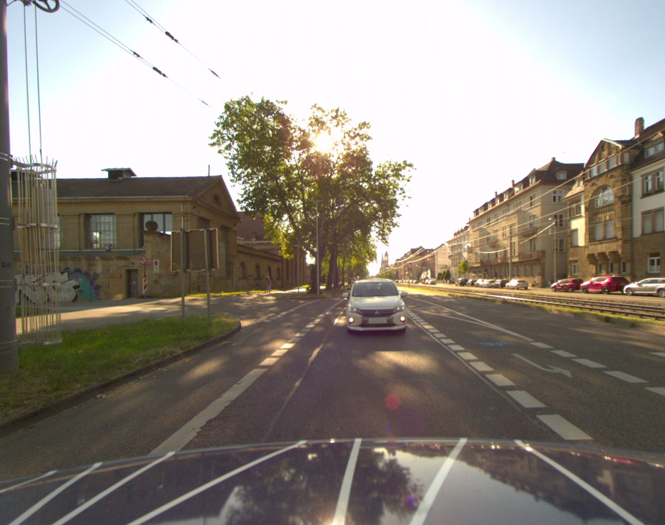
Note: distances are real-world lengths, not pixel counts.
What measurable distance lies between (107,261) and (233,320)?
52.4 ft

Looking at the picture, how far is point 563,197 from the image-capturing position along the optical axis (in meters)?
44.4

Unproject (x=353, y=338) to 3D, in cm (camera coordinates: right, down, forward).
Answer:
(60, 209, 838)

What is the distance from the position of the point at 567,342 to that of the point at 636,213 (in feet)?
107

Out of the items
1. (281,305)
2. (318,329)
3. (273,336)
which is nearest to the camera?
(273,336)

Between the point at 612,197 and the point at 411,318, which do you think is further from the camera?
the point at 612,197

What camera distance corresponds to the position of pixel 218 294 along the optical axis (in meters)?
27.9

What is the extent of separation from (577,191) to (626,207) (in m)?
8.73

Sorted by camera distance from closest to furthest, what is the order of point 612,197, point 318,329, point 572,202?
point 318,329
point 612,197
point 572,202

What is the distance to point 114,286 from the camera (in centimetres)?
2241

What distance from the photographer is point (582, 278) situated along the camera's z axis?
116 feet

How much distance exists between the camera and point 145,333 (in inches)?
343

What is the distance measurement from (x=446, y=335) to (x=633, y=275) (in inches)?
1295

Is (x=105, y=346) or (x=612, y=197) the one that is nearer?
(x=105, y=346)

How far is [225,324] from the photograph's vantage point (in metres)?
10.4

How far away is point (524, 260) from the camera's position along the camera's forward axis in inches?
1933

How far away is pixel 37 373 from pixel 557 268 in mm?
43958

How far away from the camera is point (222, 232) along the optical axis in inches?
1300

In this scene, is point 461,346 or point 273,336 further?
point 273,336

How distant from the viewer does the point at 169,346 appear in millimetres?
7186

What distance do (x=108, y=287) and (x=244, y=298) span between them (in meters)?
8.72

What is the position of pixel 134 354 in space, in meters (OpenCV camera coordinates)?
(-3.97, 1.87, 6.53)

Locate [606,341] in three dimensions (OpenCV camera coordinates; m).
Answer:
(6.32, 1.82, 6.55)
